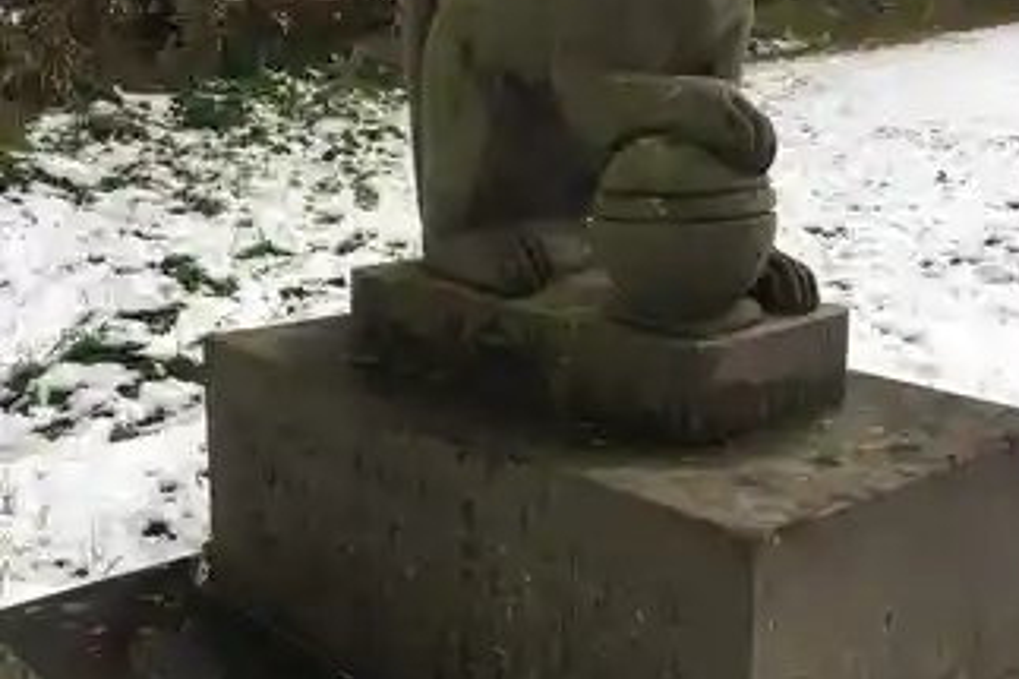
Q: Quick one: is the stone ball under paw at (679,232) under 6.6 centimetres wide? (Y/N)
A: N
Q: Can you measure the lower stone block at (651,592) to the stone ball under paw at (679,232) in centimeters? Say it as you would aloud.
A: Thirty-two centimetres
